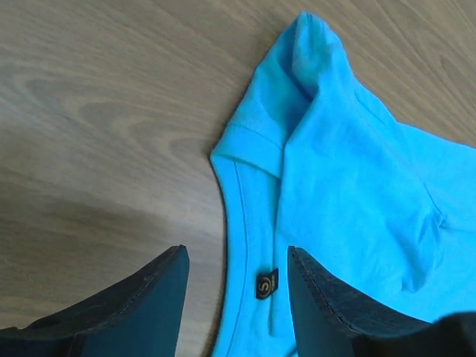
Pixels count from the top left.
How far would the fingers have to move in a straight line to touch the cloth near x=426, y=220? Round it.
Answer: 9 inches
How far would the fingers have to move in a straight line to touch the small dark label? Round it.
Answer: 3 inches
